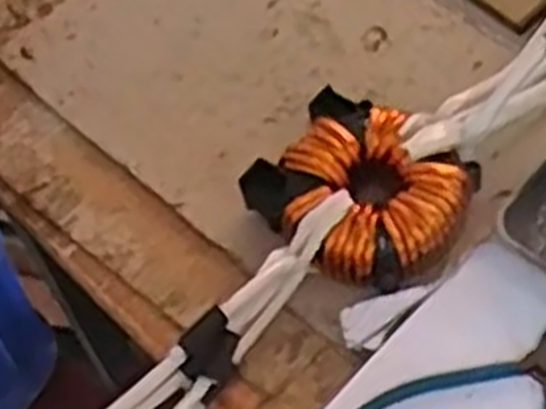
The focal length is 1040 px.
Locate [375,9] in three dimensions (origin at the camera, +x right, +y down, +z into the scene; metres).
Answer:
(0.080, -0.152, 0.804)

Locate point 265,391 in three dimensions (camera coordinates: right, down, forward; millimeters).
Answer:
(-4, 114, 642)

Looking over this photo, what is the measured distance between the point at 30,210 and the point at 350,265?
0.769 feet

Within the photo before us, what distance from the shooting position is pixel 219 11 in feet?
2.693

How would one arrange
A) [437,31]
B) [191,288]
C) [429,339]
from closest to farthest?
[429,339], [191,288], [437,31]

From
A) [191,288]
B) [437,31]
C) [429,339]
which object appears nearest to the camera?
[429,339]

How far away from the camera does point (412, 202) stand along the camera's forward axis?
654mm

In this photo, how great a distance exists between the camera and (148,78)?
78.6cm

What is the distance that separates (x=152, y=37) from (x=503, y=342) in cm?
37.0

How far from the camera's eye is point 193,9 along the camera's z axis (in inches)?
32.47

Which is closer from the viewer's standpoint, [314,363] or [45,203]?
[314,363]

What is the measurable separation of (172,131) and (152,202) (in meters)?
0.059

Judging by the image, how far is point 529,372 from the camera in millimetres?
602

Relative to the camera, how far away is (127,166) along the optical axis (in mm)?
742

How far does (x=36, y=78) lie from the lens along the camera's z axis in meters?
0.795

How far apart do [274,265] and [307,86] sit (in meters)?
0.191

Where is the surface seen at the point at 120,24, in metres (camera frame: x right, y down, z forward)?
(-0.120, -0.142, 0.821)

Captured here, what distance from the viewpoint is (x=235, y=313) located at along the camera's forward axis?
0.605 metres

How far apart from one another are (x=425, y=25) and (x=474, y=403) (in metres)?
0.314

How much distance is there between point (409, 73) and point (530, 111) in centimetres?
9.9

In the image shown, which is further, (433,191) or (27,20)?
(27,20)

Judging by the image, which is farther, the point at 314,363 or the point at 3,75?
the point at 3,75

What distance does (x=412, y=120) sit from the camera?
2.233ft
